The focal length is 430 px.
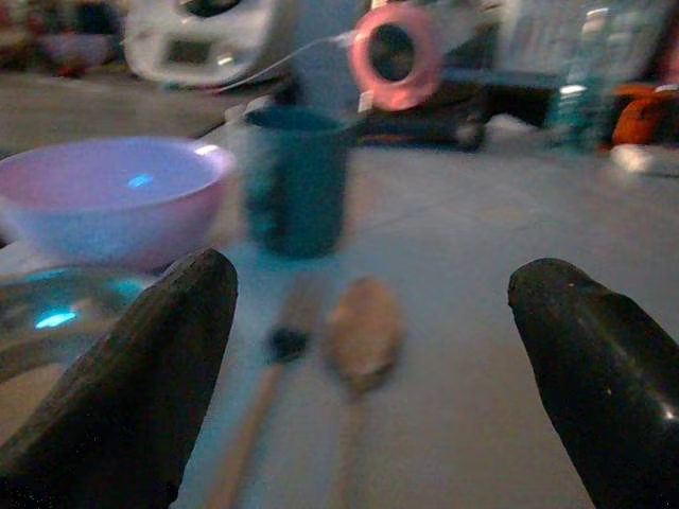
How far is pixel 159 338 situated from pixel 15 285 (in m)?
0.189

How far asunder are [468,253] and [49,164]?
0.962 ft

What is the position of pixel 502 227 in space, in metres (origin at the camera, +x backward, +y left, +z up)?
(-0.359, -0.137, 0.019)

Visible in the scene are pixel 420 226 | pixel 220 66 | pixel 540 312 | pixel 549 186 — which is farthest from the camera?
pixel 220 66

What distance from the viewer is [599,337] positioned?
68mm

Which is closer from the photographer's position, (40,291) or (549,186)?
(40,291)

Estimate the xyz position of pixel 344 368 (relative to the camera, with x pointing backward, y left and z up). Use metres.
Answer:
(-0.202, -0.002, -0.056)

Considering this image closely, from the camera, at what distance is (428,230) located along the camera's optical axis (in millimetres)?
346

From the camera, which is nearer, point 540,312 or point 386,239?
point 540,312

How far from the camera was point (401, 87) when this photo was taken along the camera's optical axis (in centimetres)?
61.5

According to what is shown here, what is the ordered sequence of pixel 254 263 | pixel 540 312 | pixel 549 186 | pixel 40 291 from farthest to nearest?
pixel 549 186 > pixel 254 263 > pixel 40 291 > pixel 540 312

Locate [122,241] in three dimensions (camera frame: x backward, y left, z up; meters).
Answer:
(-0.218, 0.111, 0.004)

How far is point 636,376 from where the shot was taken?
61 mm

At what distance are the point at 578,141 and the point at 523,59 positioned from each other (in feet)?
0.460

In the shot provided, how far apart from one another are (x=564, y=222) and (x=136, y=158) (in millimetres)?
355

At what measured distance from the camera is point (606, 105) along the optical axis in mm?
532

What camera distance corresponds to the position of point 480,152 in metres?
0.541

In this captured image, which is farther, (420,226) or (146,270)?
(420,226)

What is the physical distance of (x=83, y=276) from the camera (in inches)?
8.39

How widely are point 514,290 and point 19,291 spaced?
22.2 centimetres

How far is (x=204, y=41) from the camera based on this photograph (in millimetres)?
755

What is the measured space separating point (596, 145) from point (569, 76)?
98mm

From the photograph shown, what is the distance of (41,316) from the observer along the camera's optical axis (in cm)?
20.6
